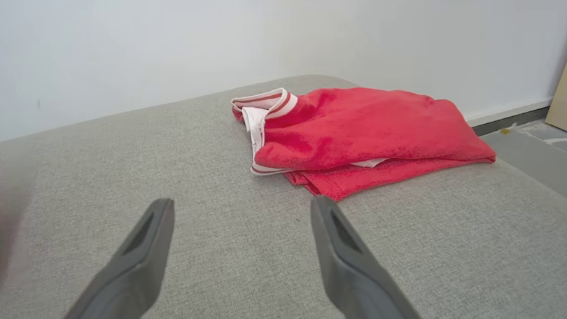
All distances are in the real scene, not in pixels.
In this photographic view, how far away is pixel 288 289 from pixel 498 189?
7.74 inches

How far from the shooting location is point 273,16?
0.688 metres

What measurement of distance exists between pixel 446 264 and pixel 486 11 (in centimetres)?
83.6

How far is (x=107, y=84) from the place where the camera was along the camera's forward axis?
0.621 m

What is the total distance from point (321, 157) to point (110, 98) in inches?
20.19

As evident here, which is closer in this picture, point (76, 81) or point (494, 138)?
point (76, 81)

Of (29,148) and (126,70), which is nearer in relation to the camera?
(29,148)

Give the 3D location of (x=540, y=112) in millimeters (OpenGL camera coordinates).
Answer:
(759, 138, -1084)

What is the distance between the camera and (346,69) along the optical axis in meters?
0.788

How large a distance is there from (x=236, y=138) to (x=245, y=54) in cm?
37.8

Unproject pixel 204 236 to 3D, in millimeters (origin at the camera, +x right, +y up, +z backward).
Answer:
(-58, -56, -244)

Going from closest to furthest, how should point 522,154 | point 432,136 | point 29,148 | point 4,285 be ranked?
point 4,285 < point 432,136 < point 29,148 < point 522,154

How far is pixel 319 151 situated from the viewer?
277mm

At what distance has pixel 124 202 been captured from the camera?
27.5cm

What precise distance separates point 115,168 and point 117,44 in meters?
0.378

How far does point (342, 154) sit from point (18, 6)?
58.0 centimetres

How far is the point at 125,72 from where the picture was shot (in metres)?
0.626

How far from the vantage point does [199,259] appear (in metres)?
0.227

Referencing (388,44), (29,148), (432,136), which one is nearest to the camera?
(432,136)

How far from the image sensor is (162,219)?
9.4 cm

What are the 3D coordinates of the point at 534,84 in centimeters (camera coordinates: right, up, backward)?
(69.6, 20.7, -102.3)

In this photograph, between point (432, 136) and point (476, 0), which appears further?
point (476, 0)

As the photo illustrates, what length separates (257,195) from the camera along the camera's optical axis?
0.281 meters
